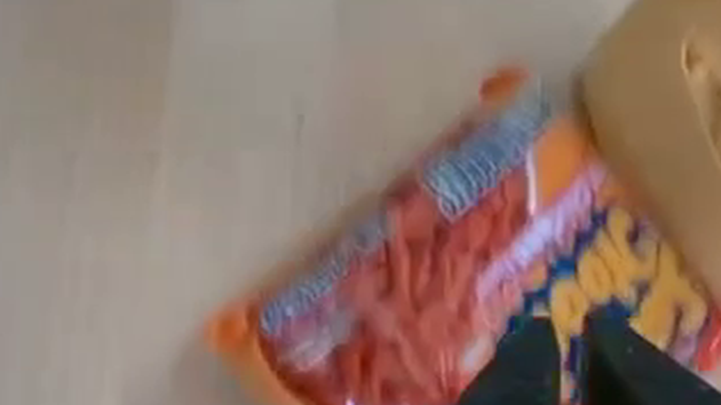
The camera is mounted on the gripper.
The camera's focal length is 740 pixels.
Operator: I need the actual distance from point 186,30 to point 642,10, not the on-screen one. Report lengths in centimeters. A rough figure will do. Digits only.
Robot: 14
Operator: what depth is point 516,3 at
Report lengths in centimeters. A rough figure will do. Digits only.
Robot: 29
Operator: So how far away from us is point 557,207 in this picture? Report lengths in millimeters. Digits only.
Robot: 226
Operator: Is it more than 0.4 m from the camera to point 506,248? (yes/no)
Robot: no
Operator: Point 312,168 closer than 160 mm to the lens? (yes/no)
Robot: no
